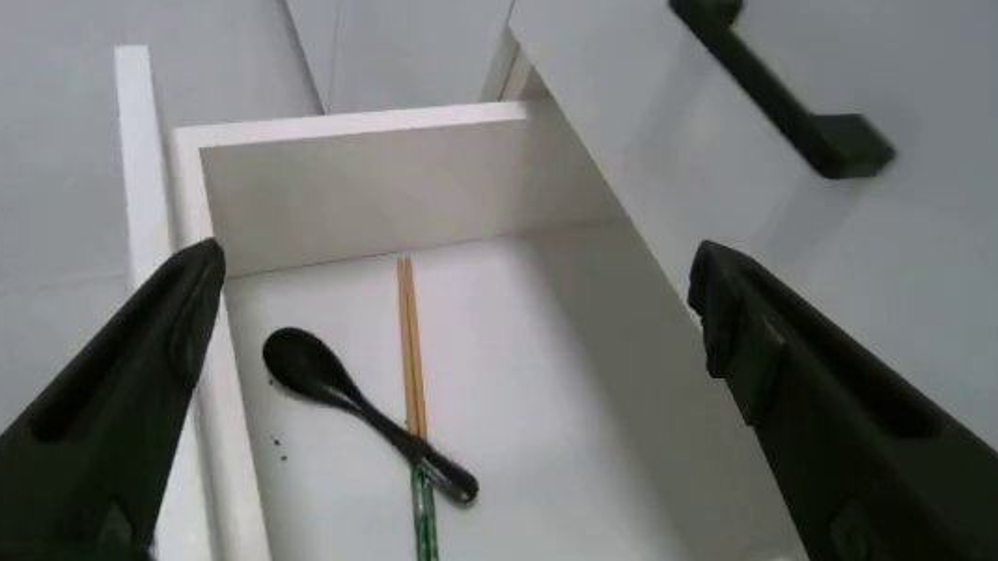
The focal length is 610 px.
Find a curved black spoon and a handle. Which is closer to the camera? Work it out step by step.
Curved black spoon: at (303, 364), depth ≈ 40.8 cm
Handle: at (838, 142), depth ≈ 19.0 cm
Compare the depths: 19.0 < 40.8
Closer: handle
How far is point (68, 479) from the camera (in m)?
0.068
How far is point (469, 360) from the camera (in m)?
0.445
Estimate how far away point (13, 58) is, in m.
1.050
